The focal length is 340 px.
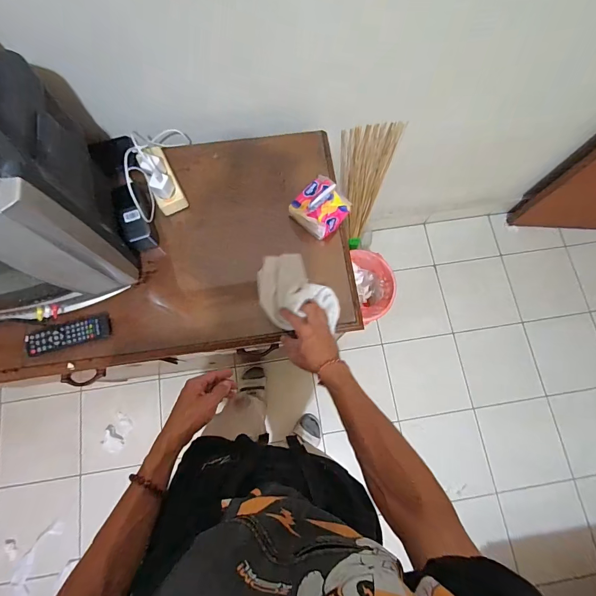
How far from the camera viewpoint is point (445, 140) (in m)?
1.395

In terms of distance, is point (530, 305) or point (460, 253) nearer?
point (530, 305)

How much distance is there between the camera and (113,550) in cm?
38.1

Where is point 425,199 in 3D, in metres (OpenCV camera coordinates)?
(0.559, -0.433, 1.487)

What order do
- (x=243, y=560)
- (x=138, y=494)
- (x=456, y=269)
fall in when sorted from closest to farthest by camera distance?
(x=243, y=560), (x=138, y=494), (x=456, y=269)

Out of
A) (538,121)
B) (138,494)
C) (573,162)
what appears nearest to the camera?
(138,494)

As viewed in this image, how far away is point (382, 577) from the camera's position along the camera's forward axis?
0.832ft

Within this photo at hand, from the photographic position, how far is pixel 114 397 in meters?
1.322

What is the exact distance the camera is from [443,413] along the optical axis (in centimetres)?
133.4

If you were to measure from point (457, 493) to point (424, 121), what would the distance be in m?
1.470

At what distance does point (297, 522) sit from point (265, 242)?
0.634 m

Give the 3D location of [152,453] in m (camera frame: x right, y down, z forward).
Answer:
(-0.195, 0.207, 0.454)

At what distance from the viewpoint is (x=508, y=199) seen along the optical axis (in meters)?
1.507

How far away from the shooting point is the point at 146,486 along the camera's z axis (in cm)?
42.3

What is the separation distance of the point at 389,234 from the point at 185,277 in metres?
1.011

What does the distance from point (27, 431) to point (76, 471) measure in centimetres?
25.4

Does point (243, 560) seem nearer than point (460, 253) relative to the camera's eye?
Yes

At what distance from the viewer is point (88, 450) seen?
50.95 inches

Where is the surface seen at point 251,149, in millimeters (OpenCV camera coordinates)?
(-107, -340, 779)

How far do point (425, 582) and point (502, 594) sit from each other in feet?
0.179

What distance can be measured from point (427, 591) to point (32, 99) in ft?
2.461

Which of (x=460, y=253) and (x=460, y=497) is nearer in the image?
(x=460, y=497)

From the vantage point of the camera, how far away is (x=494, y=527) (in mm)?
1260
